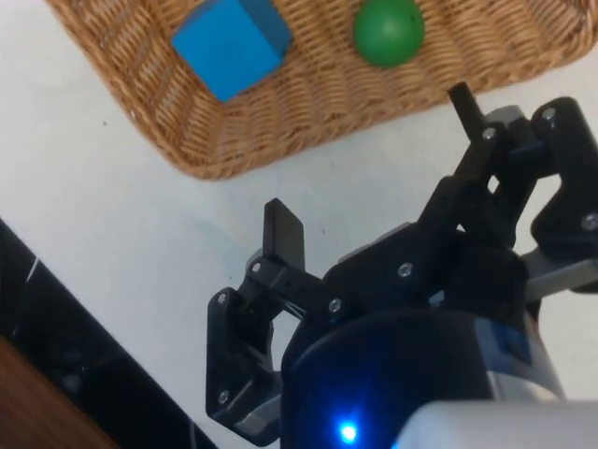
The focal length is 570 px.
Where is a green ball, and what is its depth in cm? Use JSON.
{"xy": [389, 30], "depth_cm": 33.9}
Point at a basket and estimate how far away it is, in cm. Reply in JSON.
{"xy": [324, 95], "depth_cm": 38.7}
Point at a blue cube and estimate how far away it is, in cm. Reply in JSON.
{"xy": [234, 42], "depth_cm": 33.8}
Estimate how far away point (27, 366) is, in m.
0.787
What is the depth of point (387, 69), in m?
0.372
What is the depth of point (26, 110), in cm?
46.9
